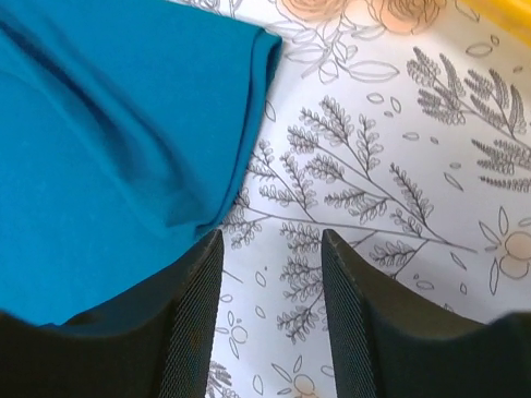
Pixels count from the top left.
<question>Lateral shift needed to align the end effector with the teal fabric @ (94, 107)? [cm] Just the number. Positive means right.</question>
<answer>-9.5</answer>
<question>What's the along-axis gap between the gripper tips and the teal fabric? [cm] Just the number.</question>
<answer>9.6</answer>
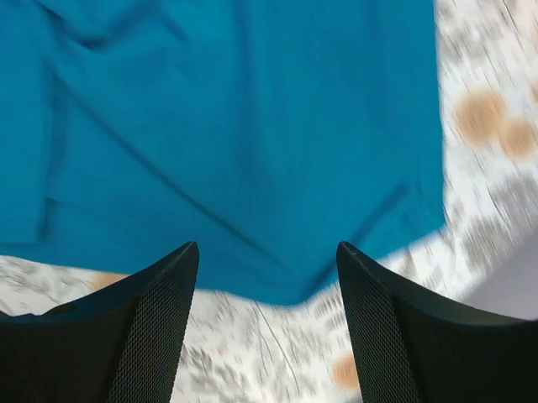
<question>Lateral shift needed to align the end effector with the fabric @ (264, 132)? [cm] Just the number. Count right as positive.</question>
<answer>-0.2</answer>
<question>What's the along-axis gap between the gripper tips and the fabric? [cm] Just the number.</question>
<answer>9.5</answer>
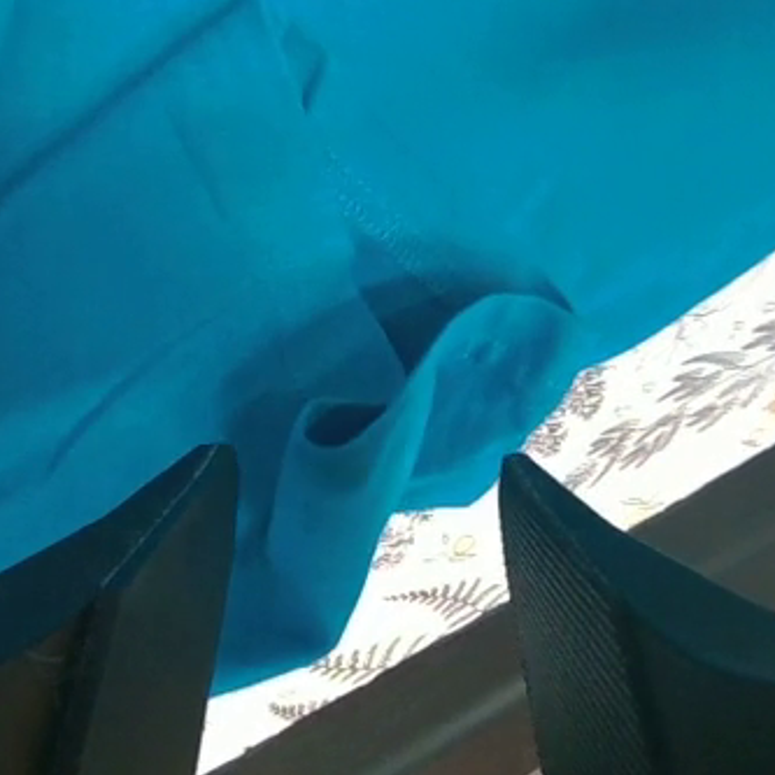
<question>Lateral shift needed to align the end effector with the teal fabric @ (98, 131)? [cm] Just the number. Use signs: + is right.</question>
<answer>-4.3</answer>
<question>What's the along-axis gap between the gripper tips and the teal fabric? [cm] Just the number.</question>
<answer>4.3</answer>
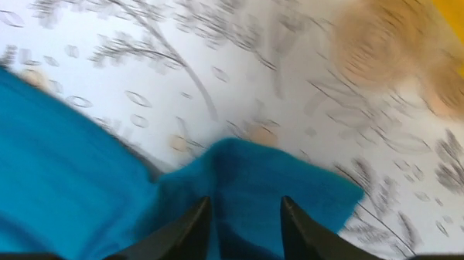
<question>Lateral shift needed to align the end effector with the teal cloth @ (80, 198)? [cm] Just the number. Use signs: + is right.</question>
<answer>-9.3</answer>
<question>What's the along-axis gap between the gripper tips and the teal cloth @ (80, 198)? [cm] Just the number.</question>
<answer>1.2</answer>
